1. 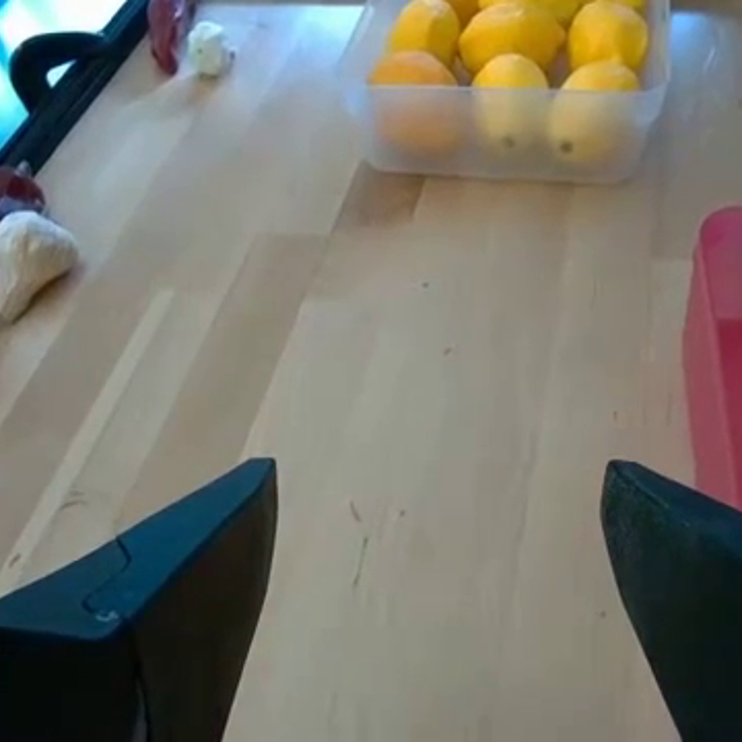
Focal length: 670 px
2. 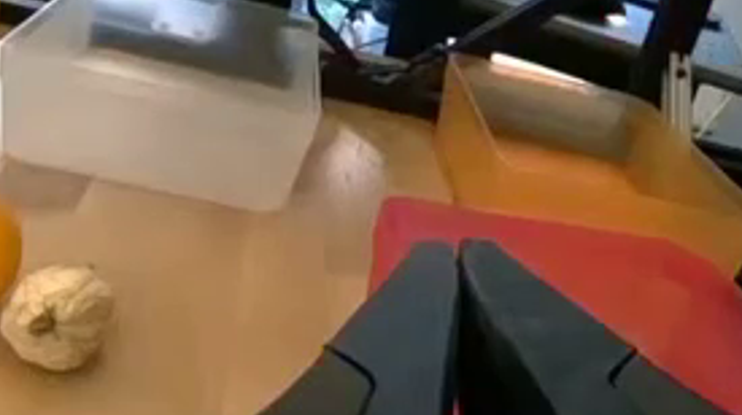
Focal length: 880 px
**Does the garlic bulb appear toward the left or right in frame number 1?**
left

